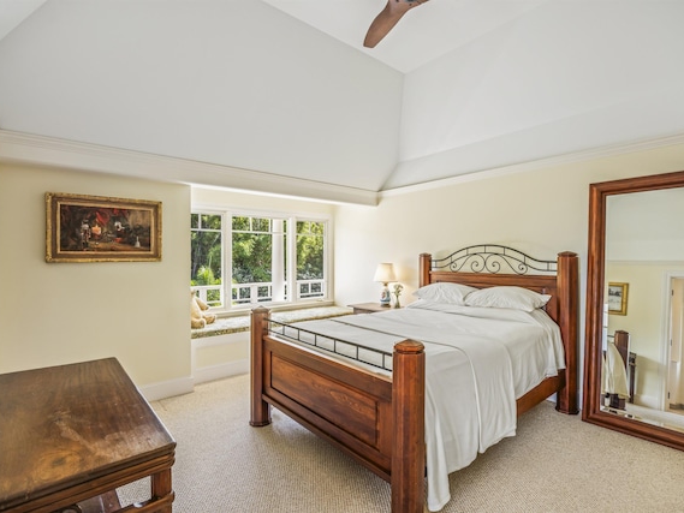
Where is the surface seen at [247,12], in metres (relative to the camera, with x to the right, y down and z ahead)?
(-0.71, -1.84, 2.75)

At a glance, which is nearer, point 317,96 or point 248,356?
point 317,96

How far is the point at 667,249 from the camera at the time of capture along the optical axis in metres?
2.80

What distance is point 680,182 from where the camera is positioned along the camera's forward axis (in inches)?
105

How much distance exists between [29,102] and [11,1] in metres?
0.85

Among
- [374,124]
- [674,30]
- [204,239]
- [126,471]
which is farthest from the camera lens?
[204,239]

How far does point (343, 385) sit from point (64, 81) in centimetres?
293

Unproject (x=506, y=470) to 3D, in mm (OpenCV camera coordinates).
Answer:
(1080, 1401, 2351)

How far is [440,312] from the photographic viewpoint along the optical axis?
11.8ft

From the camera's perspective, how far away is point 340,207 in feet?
20.1

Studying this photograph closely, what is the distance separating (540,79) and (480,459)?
3.14 m

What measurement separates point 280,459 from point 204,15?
3205mm

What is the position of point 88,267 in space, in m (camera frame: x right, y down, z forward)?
(-2.26, 0.10, 3.29)

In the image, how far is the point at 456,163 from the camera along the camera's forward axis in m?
4.29

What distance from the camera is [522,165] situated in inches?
146

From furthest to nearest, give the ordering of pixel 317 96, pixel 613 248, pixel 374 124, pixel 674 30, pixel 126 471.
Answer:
pixel 374 124, pixel 317 96, pixel 613 248, pixel 674 30, pixel 126 471

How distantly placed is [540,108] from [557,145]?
0.39 metres

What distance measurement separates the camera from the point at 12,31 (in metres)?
2.37

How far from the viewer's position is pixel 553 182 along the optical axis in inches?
138

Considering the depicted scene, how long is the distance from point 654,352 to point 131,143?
4.71 metres

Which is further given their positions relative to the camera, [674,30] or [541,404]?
[541,404]

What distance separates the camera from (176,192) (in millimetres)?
3730

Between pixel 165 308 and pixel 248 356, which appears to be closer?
pixel 165 308
